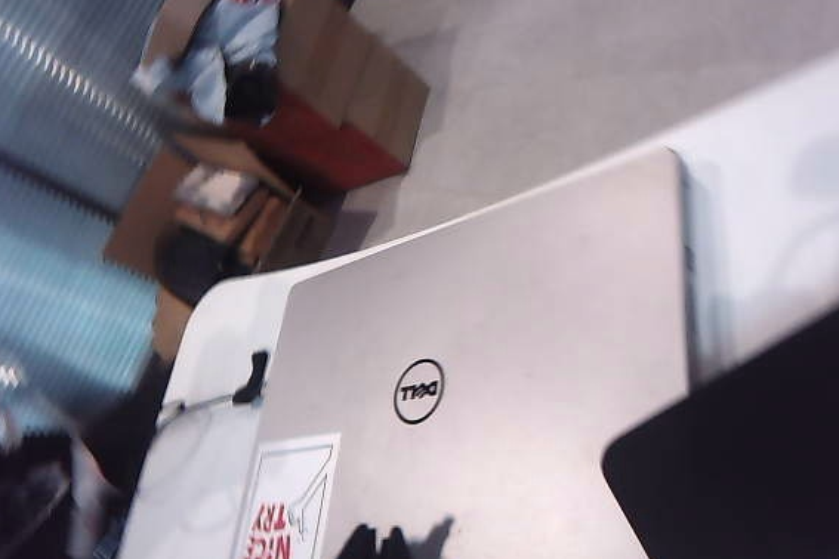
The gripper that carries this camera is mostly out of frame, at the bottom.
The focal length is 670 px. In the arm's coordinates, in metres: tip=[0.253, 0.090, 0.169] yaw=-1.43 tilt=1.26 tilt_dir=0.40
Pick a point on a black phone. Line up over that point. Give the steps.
Black phone: at (770, 476)
Spot straight below the gripper: below the image
Error right in the image ≈ 0.009 m
Error up in the image ≈ 0.068 m
Image right, in the arm's axes = (cos(yaw), sin(yaw)) = (cos(-1.43), sin(-1.43)) = (0.140, -0.990)
Image up, in the arm's axes = (-sin(yaw), cos(yaw)) = (0.990, 0.140)
Move = error right * image right + error up * image up = 0.009 * (0.140, -0.990) + 0.068 * (0.990, 0.140) = (0.069, 0.001) m
Goal = tip + move = (0.253, 0.090) + (0.069, 0.001) = (0.322, 0.091) m
Length of the move = sqrt(0.069^2 + 0.001^2) = 0.069 m
Lined up before the move (within 0.02 m)? 0.069 >= 0.02, so no
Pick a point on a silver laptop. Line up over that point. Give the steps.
Silver laptop: at (477, 355)
Spot straight below the gripper: below the image
Error right in the image ≈ -0.128 m
Error up in the image ≈ 0.168 m
Image right, in the arm's axes = (cos(yaw), sin(yaw)) = (cos(-1.43), sin(-1.43)) = (0.140, -0.990)
Image up, in the arm's axes = (-sin(yaw), cos(yaw)) = (0.990, 0.140)
Move = error right * image right + error up * image up = -0.128 * (0.140, -0.990) + 0.168 * (0.990, 0.140) = (0.148, 0.150) m
Goal = tip + move = (0.253, 0.090) + (0.148, 0.150) = (0.401, 0.240) m
Length of the move = sqrt(0.148^2 + 0.150^2) = 0.211 m
Lined up before the move (within 0.02 m)? 0.211 >= 0.02, so no
